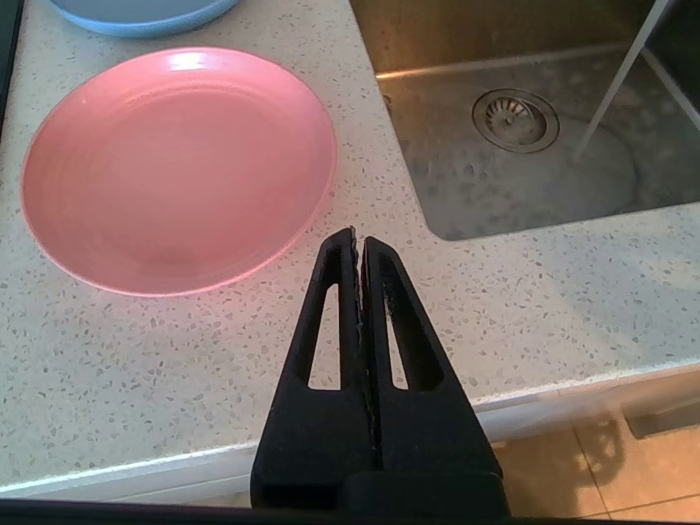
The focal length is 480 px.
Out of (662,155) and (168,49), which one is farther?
(662,155)

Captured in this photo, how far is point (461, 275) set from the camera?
0.310 metres

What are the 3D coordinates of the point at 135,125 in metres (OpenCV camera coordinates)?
(-0.164, -0.105, 0.349)

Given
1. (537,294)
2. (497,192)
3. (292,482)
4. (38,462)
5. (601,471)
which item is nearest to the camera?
(292,482)

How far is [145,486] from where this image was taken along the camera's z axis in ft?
0.895

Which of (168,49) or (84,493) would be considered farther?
(168,49)

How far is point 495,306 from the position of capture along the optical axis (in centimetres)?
30.1

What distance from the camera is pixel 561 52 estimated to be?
71.6cm

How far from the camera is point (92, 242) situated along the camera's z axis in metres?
0.290

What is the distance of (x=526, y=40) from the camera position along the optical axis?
0.704 m

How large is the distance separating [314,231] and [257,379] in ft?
0.347

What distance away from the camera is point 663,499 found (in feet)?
3.135

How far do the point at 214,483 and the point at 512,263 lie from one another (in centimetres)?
23.9

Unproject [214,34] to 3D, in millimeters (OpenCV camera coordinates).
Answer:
(-118, -197, 400)

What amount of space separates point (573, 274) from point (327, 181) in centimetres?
16.8

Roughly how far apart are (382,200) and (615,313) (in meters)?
0.161

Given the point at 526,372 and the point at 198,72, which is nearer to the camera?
the point at 526,372

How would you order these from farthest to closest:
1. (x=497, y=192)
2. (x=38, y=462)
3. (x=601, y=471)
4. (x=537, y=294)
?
(x=601, y=471), (x=497, y=192), (x=537, y=294), (x=38, y=462)

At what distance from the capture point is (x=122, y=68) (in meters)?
0.350

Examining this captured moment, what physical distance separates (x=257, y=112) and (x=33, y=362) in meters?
0.224

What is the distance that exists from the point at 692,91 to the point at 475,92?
285mm

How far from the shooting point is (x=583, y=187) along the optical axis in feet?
2.022

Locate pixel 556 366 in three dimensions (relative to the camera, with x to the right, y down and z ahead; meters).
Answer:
(0.118, 0.060, 0.284)
